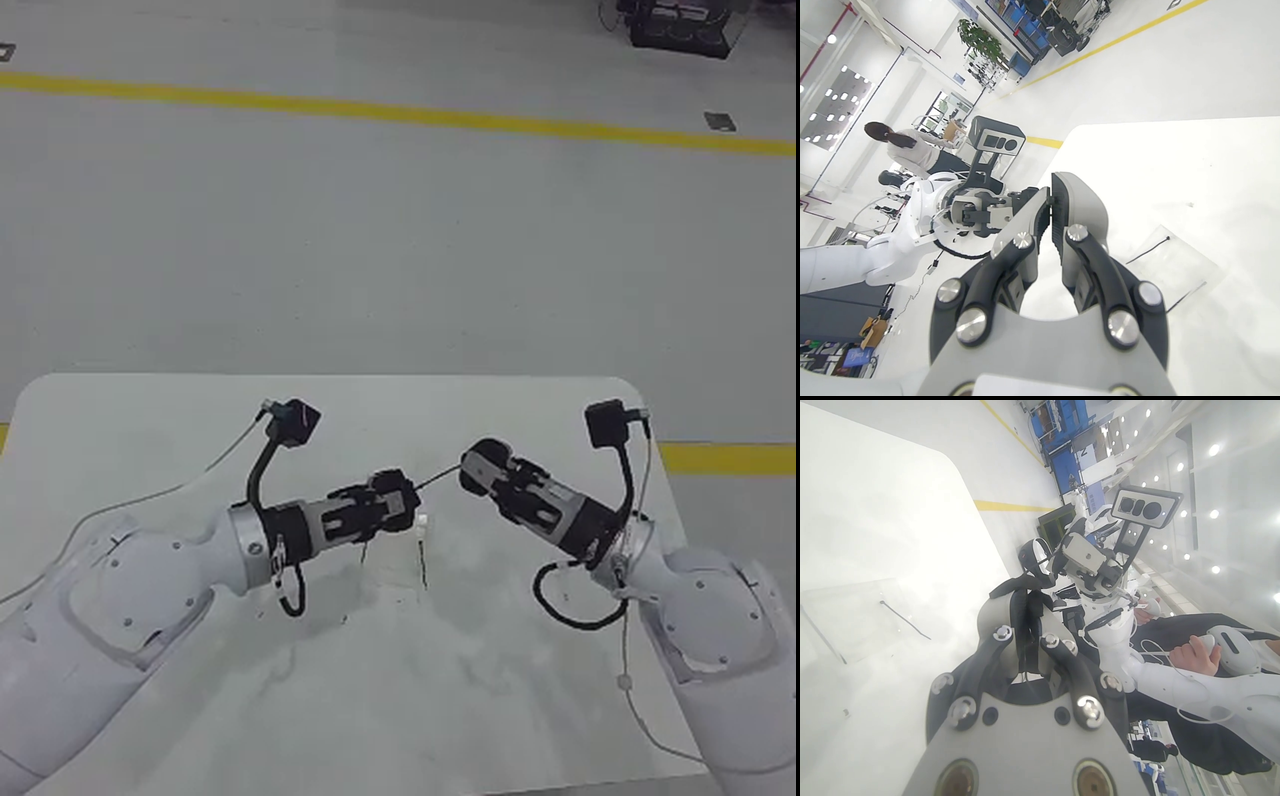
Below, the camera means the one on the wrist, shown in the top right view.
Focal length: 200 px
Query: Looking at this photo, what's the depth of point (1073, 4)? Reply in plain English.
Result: From the look of it, point (1073, 4) is 321cm from the camera.
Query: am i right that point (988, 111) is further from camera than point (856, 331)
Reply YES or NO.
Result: YES.
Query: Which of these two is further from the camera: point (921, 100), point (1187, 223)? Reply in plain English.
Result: Of point (921, 100) and point (1187, 223), the one farther from the camera is point (921, 100).
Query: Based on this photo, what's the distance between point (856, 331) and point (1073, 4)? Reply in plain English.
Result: A straight line from point (856, 331) to point (1073, 4) would be 666cm long.
